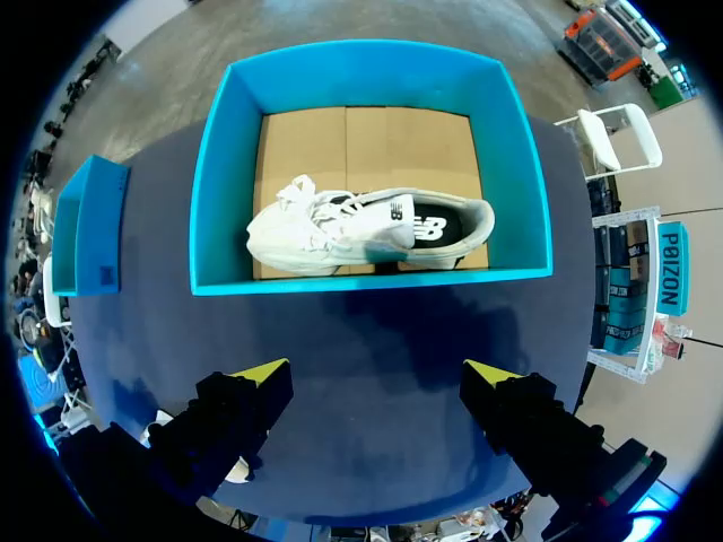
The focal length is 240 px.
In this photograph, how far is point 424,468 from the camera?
0.352 metres

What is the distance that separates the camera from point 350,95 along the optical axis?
11.25 inches

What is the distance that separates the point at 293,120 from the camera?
1.009 feet

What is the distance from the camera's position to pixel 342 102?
0.985 ft

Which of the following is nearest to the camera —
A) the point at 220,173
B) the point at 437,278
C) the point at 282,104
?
the point at 437,278

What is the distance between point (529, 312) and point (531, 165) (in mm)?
253

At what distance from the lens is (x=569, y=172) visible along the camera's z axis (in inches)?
13.90

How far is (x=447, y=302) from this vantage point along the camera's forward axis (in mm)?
341

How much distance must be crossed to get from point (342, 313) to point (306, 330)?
6.0cm

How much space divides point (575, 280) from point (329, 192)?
478 millimetres

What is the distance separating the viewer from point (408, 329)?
1.110 ft

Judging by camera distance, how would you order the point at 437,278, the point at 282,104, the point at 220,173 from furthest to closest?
the point at 282,104 → the point at 220,173 → the point at 437,278

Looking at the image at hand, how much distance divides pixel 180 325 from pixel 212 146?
1.035 feet

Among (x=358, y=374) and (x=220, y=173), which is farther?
(x=358, y=374)

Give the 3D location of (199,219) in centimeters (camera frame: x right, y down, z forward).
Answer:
(-17.9, -5.9, 18.5)

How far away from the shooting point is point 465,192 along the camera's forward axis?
33.3cm

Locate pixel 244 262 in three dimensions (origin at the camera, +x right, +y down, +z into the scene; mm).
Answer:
(-185, -21, 295)

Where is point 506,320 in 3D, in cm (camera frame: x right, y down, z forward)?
(21.4, 7.0, 34.9)

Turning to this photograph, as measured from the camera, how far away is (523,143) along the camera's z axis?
0.698 ft

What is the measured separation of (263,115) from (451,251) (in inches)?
14.66

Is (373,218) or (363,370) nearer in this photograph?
(373,218)

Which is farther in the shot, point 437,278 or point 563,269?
point 563,269

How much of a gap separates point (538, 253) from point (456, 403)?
277 millimetres
